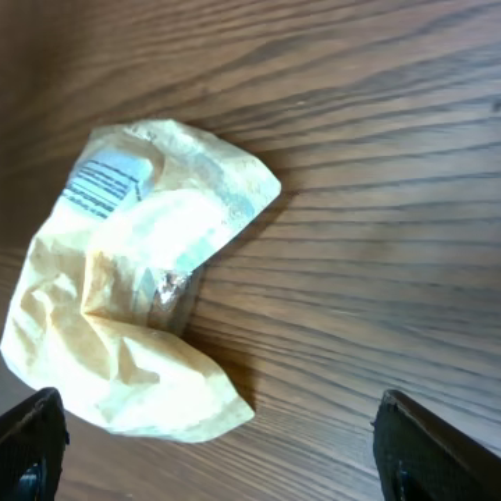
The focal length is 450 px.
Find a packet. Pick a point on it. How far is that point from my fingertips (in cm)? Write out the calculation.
Where the fingertips would meet: at (216, 414), depth ≈ 9.5 cm
Packet: at (167, 189), depth ≈ 19.8 cm
Ahead = object depth - fingertip depth = 19.8 - 9.5 = 10.3 cm
Right of the fingertips ≈ -2.1 cm
Down from the fingertips ≈ -6.0 cm
Total distance = sqrt(ahead^2 + right^2 + down^2) = sqrt(10.3^2 + (-2.1)^2 + (-6.0)^2) = 12.1 cm
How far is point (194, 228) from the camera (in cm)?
20.1
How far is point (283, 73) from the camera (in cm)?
20.0
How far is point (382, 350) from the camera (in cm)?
19.3
